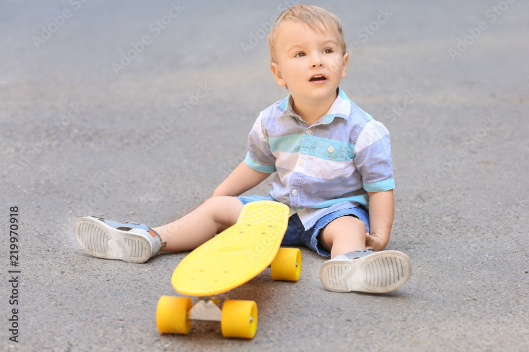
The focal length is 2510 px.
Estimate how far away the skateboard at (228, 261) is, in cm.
393.3
